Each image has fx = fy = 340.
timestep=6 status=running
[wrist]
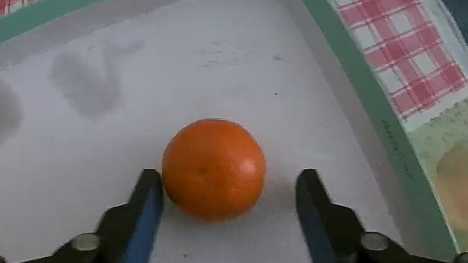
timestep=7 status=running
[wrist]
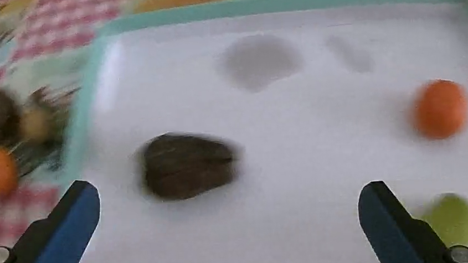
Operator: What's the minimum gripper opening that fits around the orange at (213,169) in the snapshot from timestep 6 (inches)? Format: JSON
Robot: {"value_in": 1.3}
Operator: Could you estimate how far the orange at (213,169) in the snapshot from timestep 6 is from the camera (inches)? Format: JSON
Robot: {"value_in": 4.0}
